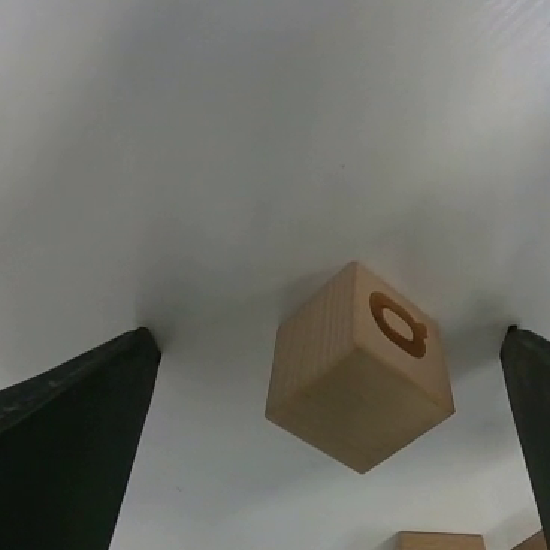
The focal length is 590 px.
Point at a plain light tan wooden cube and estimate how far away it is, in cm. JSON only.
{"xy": [357, 377], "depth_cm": 11.7}
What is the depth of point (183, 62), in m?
0.111
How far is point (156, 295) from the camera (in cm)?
14.1
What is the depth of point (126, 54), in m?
0.110
